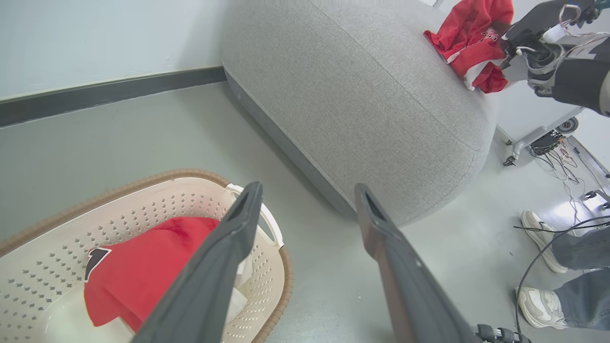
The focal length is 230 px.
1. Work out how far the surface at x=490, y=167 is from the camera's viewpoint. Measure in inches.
~45.9 inches
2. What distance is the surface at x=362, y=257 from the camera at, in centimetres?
~55.2 centimetres
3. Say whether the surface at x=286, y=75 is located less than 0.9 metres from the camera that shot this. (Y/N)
Y
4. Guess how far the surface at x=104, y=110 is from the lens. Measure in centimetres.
~44.1 centimetres
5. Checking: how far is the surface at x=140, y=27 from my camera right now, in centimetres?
~39.2 centimetres
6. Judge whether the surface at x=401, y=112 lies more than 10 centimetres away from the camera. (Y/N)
Y
